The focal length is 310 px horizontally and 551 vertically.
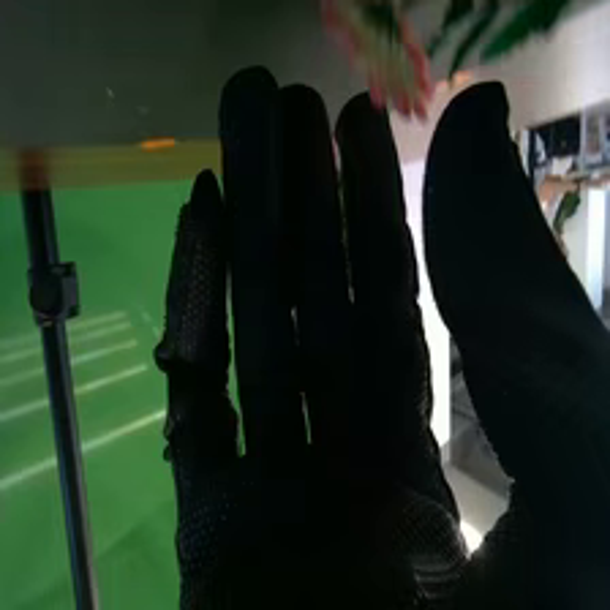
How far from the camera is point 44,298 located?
27.8cm

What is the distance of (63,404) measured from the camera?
11.57 inches

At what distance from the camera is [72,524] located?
0.307 m
